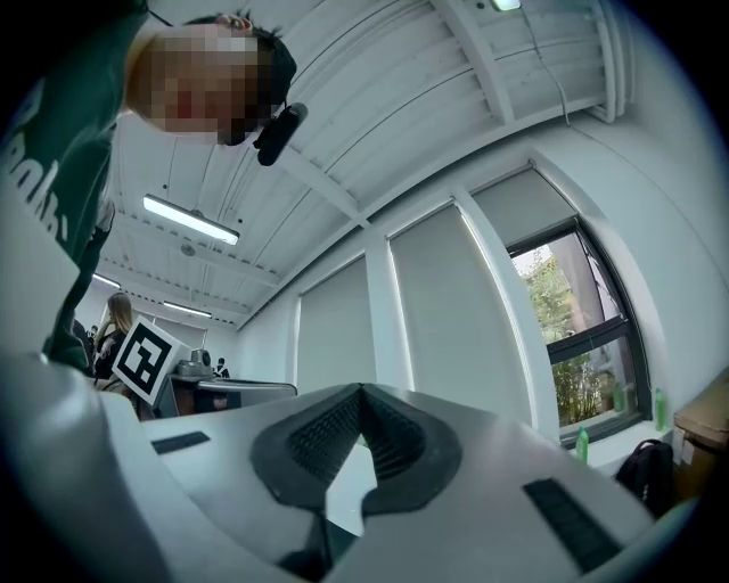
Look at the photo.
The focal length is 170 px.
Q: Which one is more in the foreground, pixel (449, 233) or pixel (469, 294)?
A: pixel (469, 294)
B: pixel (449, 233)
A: A: pixel (469, 294)
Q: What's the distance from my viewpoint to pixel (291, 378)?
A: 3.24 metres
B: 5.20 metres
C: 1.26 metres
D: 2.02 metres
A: D: 2.02 metres
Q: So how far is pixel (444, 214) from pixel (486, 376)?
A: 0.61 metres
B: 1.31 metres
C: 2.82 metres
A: B: 1.31 metres
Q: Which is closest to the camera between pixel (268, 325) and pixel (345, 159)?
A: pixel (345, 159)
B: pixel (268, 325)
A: A: pixel (345, 159)
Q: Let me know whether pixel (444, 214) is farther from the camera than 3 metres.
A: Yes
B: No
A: B: No
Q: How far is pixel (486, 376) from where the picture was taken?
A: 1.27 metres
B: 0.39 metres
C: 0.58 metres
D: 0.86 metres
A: D: 0.86 metres
